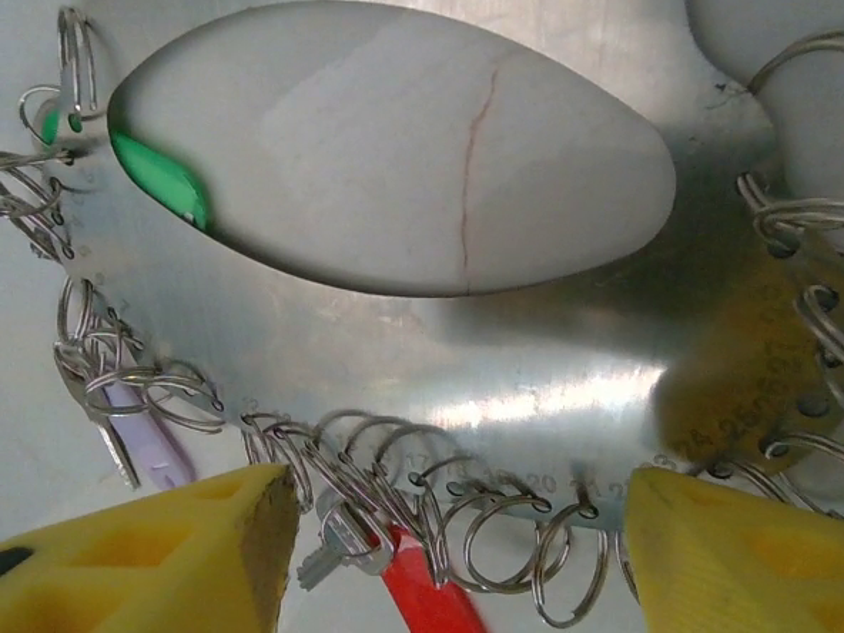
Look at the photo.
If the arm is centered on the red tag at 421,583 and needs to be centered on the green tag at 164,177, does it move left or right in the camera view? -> left
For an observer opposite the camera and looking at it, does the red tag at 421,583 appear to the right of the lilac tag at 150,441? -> no
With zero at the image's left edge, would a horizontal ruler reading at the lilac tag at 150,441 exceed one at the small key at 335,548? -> no
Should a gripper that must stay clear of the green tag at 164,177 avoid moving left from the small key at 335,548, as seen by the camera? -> yes
